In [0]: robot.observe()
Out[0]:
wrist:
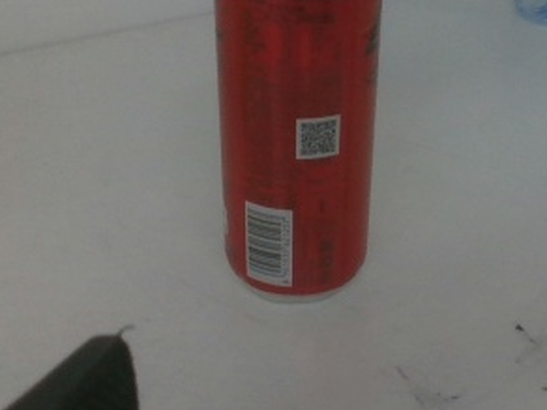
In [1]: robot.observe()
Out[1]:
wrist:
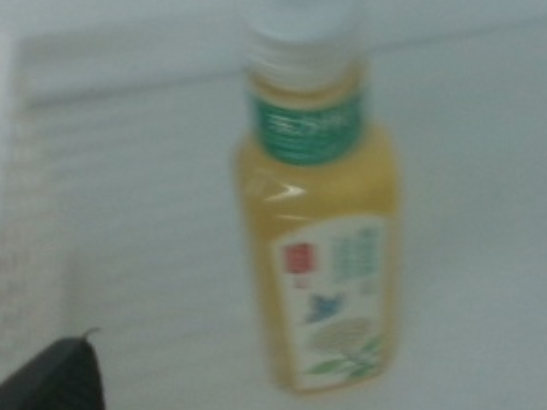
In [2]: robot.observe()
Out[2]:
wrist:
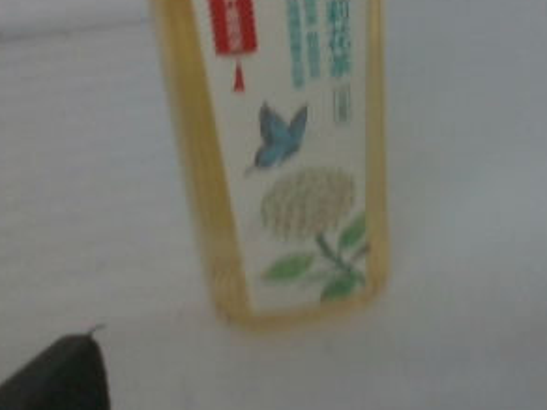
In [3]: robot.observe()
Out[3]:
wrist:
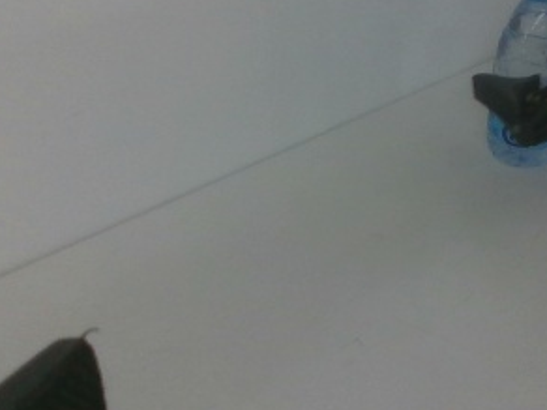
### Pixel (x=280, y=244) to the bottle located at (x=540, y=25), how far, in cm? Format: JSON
{"result_cm": 25.9}

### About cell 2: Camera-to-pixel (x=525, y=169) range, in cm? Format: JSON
{"result_cm": 33.0}

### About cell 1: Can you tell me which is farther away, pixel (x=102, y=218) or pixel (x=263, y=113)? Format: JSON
{"result": "pixel (x=102, y=218)"}

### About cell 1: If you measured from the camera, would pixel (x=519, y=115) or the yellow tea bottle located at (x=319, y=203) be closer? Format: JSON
{"result": "yellow tea bottle located at (x=319, y=203)"}

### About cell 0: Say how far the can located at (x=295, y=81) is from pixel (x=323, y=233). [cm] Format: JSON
{"result_cm": 6.5}

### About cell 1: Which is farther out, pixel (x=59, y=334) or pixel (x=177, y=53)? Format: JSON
{"result": "pixel (x=177, y=53)"}

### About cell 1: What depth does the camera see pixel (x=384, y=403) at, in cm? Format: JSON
{"result_cm": 40.5}

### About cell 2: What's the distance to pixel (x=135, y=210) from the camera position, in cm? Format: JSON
{"result_cm": 33.9}

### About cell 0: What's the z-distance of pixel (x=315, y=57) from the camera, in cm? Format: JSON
{"result_cm": 27.1}

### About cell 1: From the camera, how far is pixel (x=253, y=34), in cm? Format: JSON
{"result_cm": 26.8}

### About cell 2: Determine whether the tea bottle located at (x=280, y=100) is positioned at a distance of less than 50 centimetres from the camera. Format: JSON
{"result": true}

